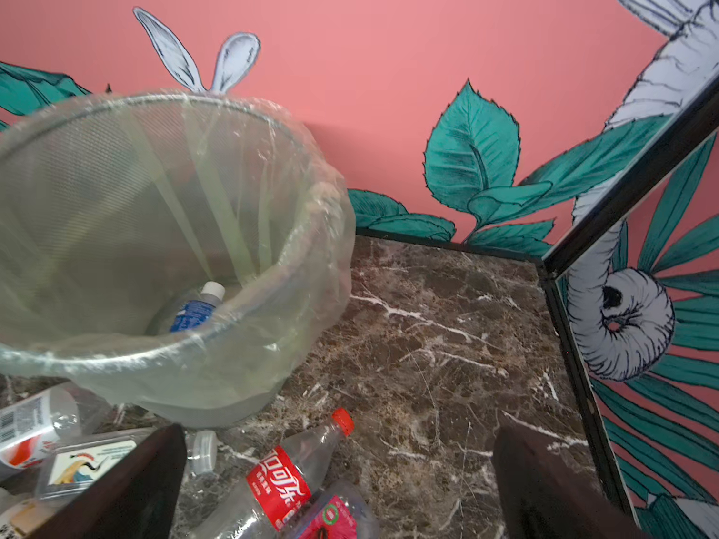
Question: Would you say the bin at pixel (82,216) is left or right of the gripper?
Answer: left

Question: Is the red-labelled cola bottle located on the left relative to the gripper in this image?
Answer: Yes.

Question: Compute the distance along the gripper's forward axis from the finger tips to the bin. I need it in centimeters. Leave out the unit.
Answer: 25.0

Question: In camera terms, does the TCP go up or down to point at the red-labelled cola bottle?
Answer: down

Question: Give me the range from the camera to the red-labelled cola bottle. I need it in centimeters. Leave out the unit.
Answer: 33.2

